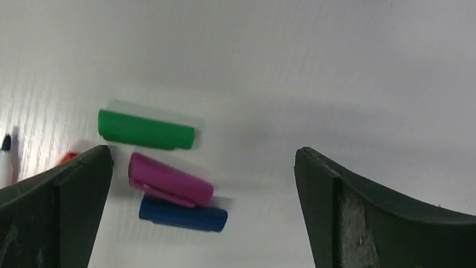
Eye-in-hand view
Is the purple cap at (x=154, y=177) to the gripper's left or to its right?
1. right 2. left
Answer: 2. left
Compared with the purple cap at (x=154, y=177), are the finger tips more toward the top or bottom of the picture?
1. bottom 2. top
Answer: 2. top
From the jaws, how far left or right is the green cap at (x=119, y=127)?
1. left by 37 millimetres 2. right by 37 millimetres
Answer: 1. left by 37 millimetres
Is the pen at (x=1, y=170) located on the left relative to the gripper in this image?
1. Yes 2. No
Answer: 1. Yes
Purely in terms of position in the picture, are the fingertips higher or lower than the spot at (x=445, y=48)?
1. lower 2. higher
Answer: 1. lower
